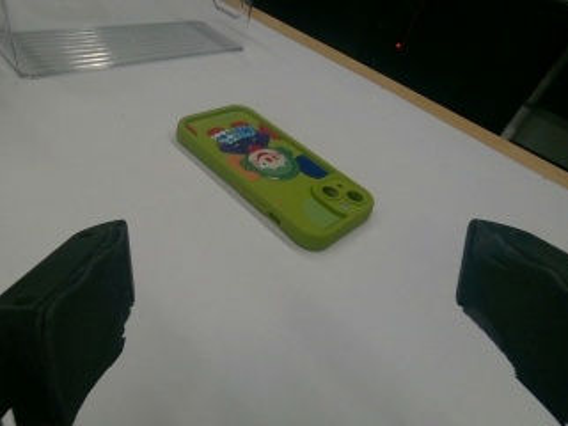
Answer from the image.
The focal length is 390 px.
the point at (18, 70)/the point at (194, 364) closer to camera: the point at (194, 364)
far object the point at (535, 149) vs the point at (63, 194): the point at (535, 149)
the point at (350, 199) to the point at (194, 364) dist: 0.151 m
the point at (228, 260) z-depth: 0.220 m
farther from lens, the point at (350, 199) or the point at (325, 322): the point at (350, 199)
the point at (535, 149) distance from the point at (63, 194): 1.710 m
